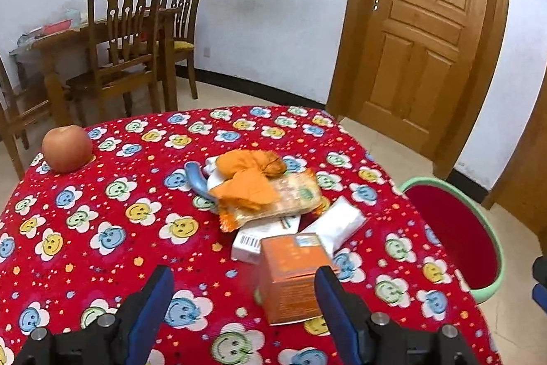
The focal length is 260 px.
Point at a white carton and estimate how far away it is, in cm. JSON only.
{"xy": [246, 245], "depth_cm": 20.7}
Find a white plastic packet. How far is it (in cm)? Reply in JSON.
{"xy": [338, 223], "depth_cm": 22.1}
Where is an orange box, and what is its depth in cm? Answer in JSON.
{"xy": [290, 260], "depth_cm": 15.8}
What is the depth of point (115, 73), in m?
1.019
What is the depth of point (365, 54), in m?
1.417
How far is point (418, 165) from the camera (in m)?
1.441
